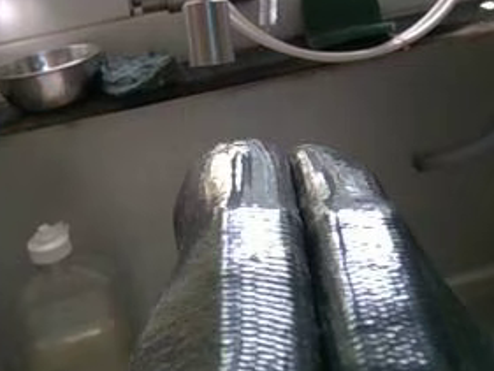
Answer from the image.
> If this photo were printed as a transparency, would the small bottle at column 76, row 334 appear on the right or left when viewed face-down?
Right.
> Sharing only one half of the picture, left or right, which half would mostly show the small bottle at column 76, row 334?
Left.
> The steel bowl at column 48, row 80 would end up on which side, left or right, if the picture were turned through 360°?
Left.
